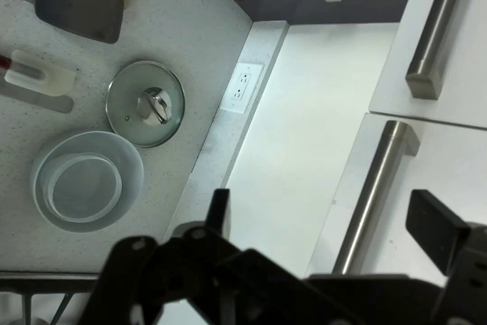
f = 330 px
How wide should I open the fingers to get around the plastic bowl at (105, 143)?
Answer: I'd estimate 18.3 centimeters.
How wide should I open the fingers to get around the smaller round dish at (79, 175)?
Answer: I'd estimate 12.5 centimeters.
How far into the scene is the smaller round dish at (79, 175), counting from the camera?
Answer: It's about 55.1 centimeters away.
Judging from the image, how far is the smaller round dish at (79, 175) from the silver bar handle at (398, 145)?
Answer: 51.4 centimeters
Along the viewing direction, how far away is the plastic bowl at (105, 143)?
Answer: Estimated at 55.7 centimeters.
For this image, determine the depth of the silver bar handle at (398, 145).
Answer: Roughly 21.0 centimeters from the viewpoint.
